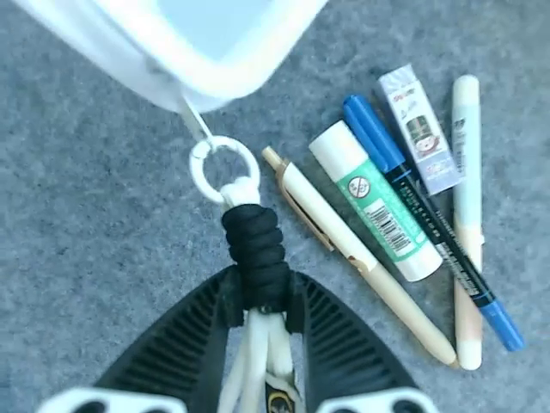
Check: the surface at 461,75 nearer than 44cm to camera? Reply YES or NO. YES
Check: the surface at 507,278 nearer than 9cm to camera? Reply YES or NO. NO
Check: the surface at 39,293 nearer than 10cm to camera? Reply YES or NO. NO
